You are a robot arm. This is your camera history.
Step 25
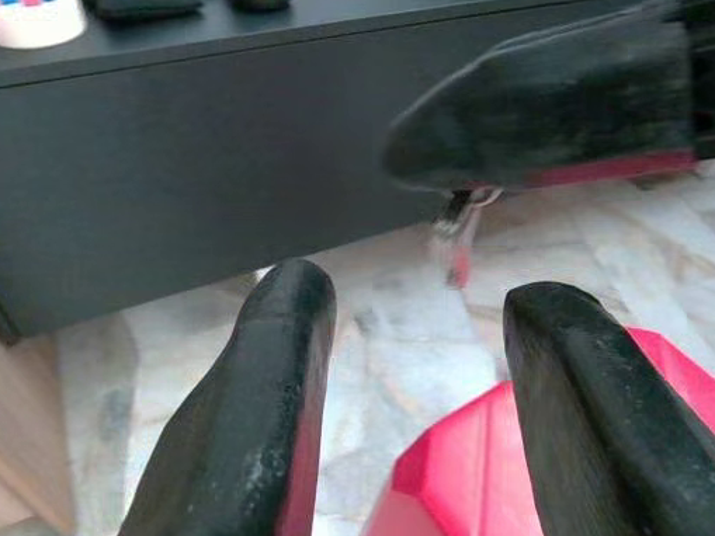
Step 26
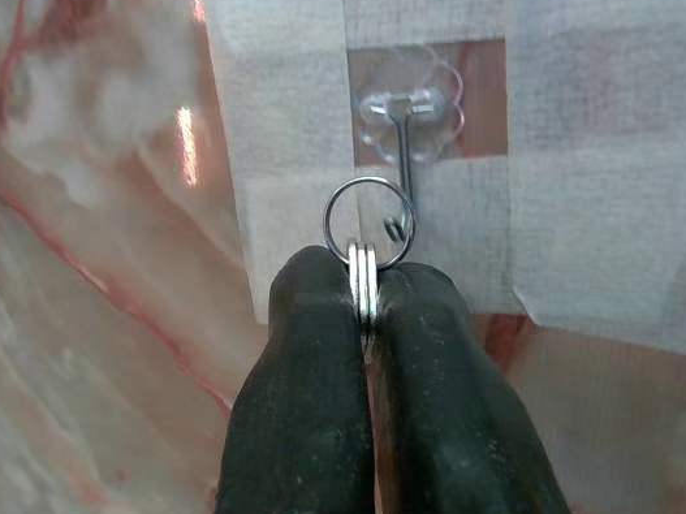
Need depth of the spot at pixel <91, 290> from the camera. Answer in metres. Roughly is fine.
0.17
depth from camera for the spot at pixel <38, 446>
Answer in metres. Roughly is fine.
0.24
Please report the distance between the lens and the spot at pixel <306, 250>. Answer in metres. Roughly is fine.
0.12
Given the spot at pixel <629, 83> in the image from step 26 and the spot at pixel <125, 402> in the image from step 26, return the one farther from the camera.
spot at pixel <125, 402> in the image from step 26
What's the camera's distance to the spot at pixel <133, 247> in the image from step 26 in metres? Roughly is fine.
0.16
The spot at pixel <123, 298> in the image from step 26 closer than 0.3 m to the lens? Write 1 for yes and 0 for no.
1
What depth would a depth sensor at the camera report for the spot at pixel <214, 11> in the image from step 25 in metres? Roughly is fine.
0.64
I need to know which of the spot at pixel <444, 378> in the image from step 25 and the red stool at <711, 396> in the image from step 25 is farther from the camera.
spot at pixel <444, 378> in the image from step 25
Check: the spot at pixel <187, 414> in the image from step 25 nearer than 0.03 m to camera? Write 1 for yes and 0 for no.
0
